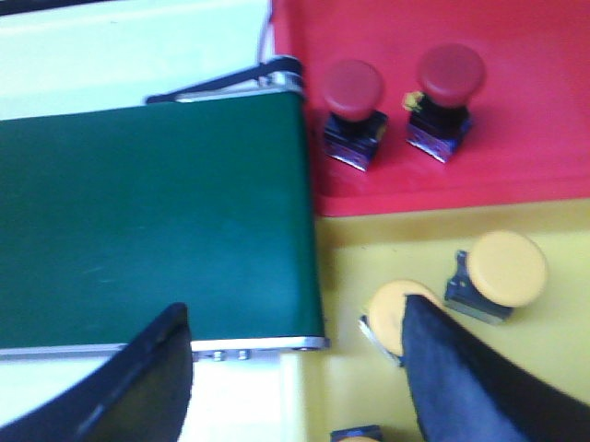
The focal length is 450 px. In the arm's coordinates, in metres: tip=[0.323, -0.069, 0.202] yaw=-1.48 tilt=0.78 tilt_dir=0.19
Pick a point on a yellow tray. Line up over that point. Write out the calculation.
Yellow tray: at (351, 387)
Spot straight below the gripper: (333, 380)
Offset right in the picture: about 0.012 m
Offset up in the picture: about -0.004 m
Picture right, in the arm's axes = (cos(yaw), sin(yaw)) = (cos(-1.48), sin(-1.48)) = (0.091, -0.996)
Picture up, in the arm's axes = (-sin(yaw), cos(yaw)) = (0.996, 0.091)
Move = offset right * picture right + offset up * picture up = 0.012 * (0.091, -0.996) + (-0.004) * (0.996, 0.091) = (-0.003, -0.012) m
Target = tip + move = (0.323, -0.069) + (-0.003, -0.012) = (0.320, -0.081) m
Length of the move = sqrt((-0.003)^2 + (-0.012)^2) = 0.012 m
Already lined up (within 0.02 m)? 0.012 < 0.02, so yes
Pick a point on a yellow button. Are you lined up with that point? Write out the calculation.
Yellow button: at (507, 264)
Spot straight below the gripper: (333, 380)
Offset right in the picture: about 0.094 m
Offset up in the picture: about 0.049 m
Picture right, in the arm's axes = (cos(yaw), sin(yaw)) = (cos(-1.48), sin(-1.48)) = (0.091, -0.996)
Picture up, in the arm's axes = (-sin(yaw), cos(yaw)) = (0.996, 0.091)
Move = offset right * picture right + offset up * picture up = 0.094 * (0.091, -0.996) + 0.049 * (0.996, 0.091) = (0.057, -0.089) m
Target = tip + move = (0.323, -0.069) + (0.057, -0.089) = (0.380, -0.158) m
Length of the move = sqrt(0.057^2 + (-0.089)^2) = 0.106 m
Lined up (within 0.02 m)? 0.106 >= 0.02, so no
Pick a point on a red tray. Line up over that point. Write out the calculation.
Red tray: at (525, 151)
Spot straight below the gripper: (333, 380)
Offset right in the picture: about 0.147 m
Offset up in the picture: about 0.152 m
Picture right, in the arm's axes = (cos(yaw), sin(yaw)) = (cos(-1.48), sin(-1.48)) = (0.091, -0.996)
Picture up, in the arm's axes = (-sin(yaw), cos(yaw)) = (0.996, 0.091)
Move = offset right * picture right + offset up * picture up = 0.147 * (0.091, -0.996) + 0.152 * (0.996, 0.091) = (0.165, -0.133) m
Target = tip + move = (0.323, -0.069) + (0.165, -0.133) = (0.488, -0.202) m
Length of the move = sqrt(0.165^2 + (-0.133)^2) = 0.212 m
Already lined up (within 0.02 m)? 0.212 >= 0.02, so no
